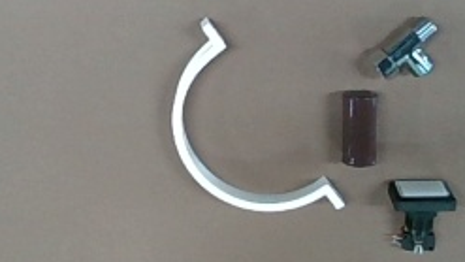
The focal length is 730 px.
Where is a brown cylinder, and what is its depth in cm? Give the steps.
Pixel: (358, 100)
Opposite edges: (358, 166), (360, 91)
Apparent size = √((360 - 358)² + (166 - 91)²) = 75 px
Real size ≈ 6.5 cm
Depth = focal length × real size / apparent size = 730 × 6.5 / 75 = 63.3 cm
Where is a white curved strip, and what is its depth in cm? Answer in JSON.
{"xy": [320, 189], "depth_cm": 62.7}
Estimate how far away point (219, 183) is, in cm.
64.1
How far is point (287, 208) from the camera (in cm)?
63.2
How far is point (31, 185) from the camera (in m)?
0.672
